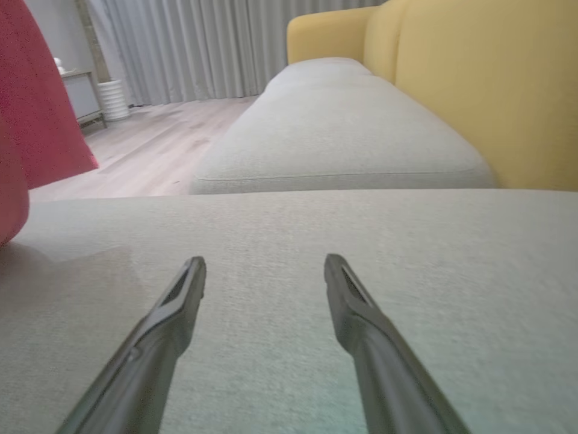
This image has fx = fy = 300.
Can you tell how far the surface at column 481, row 283 is from the camera in cm? Just the number.
=> 21.1
Between the surface at column 186, row 293 and the surface at column 72, row 242, which is further from where the shot was taken?
=> surface at column 72, row 242
what depth is the surface at column 410, row 178 at
Answer in cm. Just the number.
=> 50.5
In this picture, how far from the camera is the surface at column 466, row 104 in cm? Just the number.
=> 69.6
the depth at the surface at column 222, row 191 in cm? Just the number.
=> 54.1
Estimate, in the real 3D scene, the distance from the surface at column 222, row 191 to the surface at column 466, row 104. Answer in cm. Just the number.
=> 56.6
Determine whether the surface at column 294, row 84 is located at a distance greater than 300 cm from the camera.
=> no
What distance is there between the surface at column 410, row 178 and the surface at column 294, row 84 in cm? Just the number.
=> 91.3
